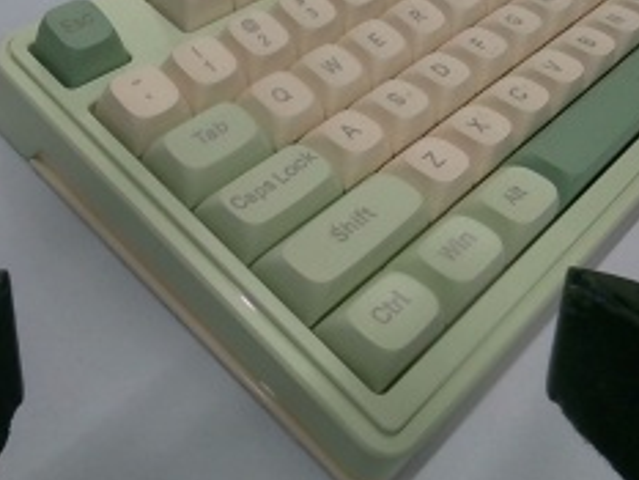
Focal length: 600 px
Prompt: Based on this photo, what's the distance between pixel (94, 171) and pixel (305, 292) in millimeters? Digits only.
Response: 57

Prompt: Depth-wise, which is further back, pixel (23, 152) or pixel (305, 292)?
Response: pixel (23, 152)

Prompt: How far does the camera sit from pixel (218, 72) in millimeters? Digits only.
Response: 144

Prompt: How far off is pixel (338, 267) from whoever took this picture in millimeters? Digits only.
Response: 123

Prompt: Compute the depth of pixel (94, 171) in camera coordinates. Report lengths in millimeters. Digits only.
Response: 131

